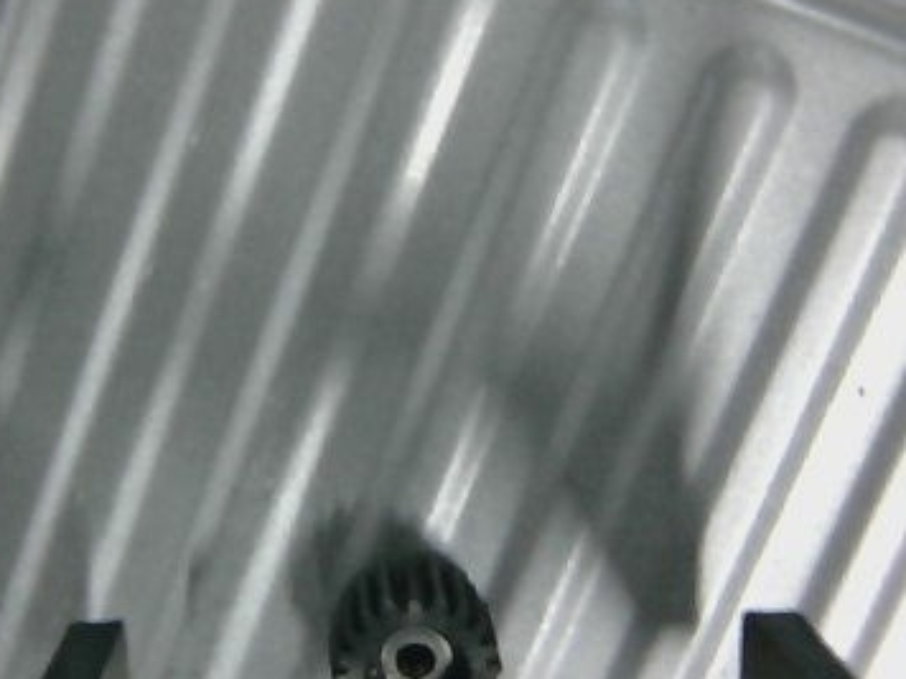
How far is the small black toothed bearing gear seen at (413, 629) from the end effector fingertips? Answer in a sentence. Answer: The gap is 1.5 centimeters.
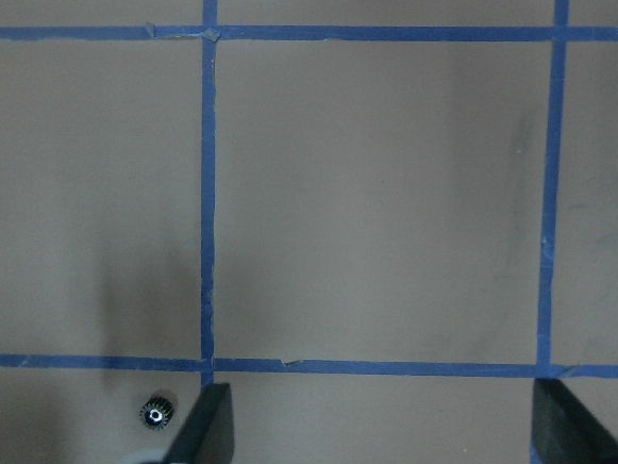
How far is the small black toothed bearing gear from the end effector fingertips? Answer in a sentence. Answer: The gap is 26.9 centimeters.
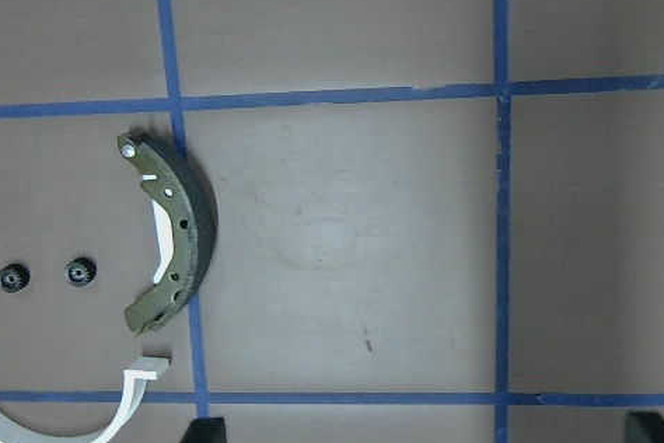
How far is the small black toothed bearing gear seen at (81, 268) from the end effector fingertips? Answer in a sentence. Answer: The gap is 42.1 centimeters.
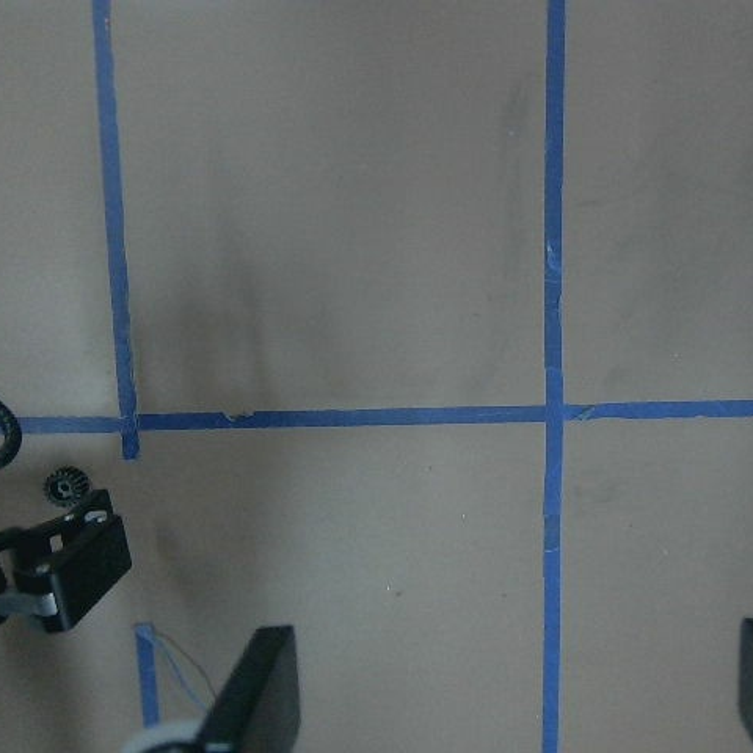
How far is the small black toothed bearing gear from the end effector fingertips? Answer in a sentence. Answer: The gap is 35.5 centimeters.
